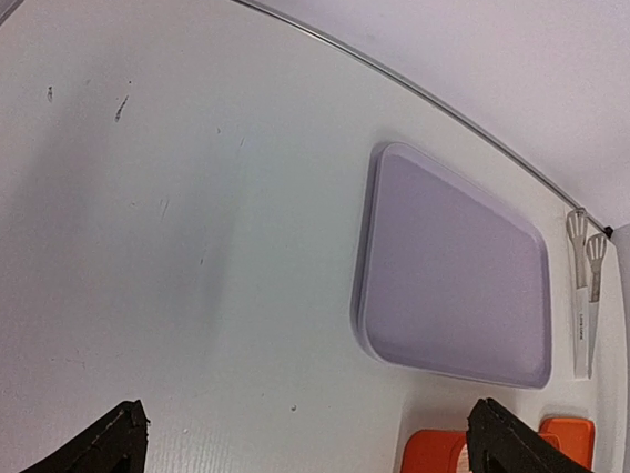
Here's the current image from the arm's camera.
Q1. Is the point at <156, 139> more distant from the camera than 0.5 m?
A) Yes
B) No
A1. B) No

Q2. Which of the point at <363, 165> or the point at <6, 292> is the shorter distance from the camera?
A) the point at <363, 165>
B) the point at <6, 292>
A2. B) the point at <6, 292>

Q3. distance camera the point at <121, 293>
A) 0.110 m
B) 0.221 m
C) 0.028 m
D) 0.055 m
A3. B) 0.221 m

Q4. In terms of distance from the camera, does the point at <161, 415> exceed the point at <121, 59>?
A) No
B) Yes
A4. A) No

